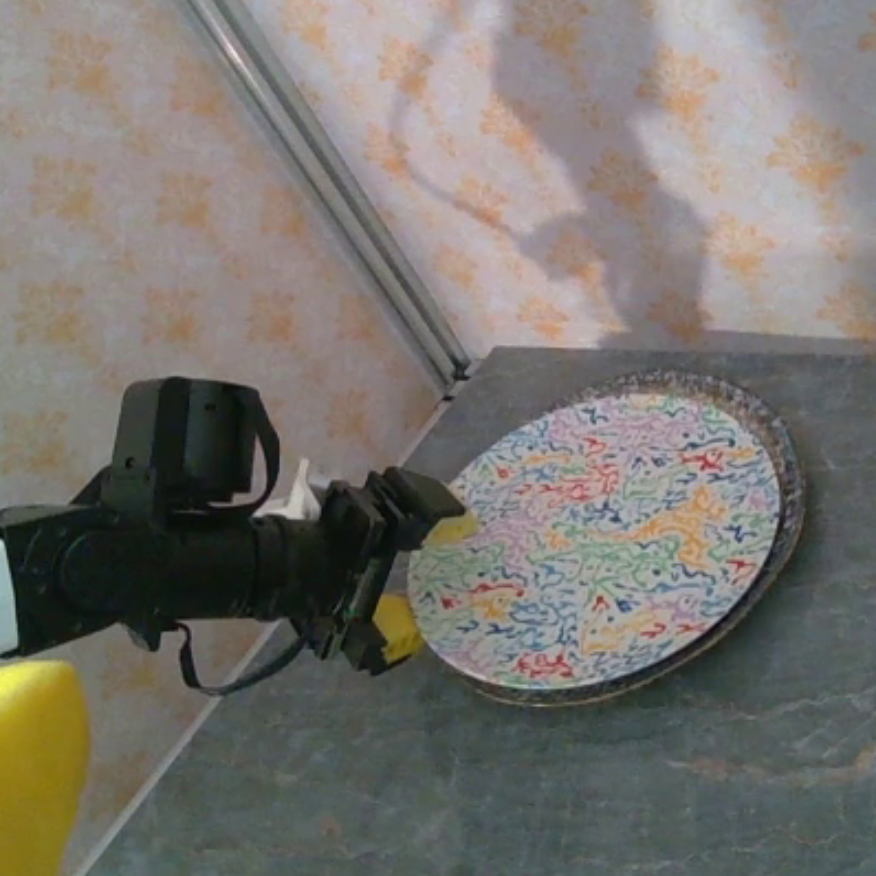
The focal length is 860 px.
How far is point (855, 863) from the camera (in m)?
0.372
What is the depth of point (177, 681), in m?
0.708
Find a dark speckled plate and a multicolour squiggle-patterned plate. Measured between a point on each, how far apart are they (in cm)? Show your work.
Dark speckled plate: pixel (786, 518), depth ≈ 50.5 cm
Multicolour squiggle-patterned plate: pixel (606, 529), depth ≈ 55.9 cm
Gap across the image ≈ 10.0 cm
Depth gap = 55.9 − 50.5 = 5.4 cm
Total distance = √(gap across the image² + depth gap²) = √(10.0² + 5.4²) = 11.4 cm
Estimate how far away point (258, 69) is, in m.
0.715
